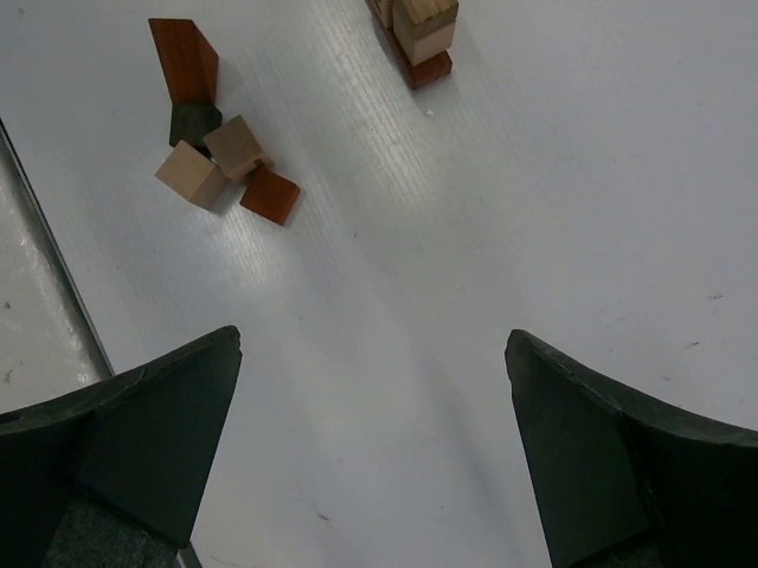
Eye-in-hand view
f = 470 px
[INFO] left/right shift for the tan block seen at (187, 172): 125 millimetres left
[INFO] the dark brown block seen at (187, 58) left or right of hand: left
[INFO] the tan block seen at (187, 172) z distance from camera: 298 millimetres
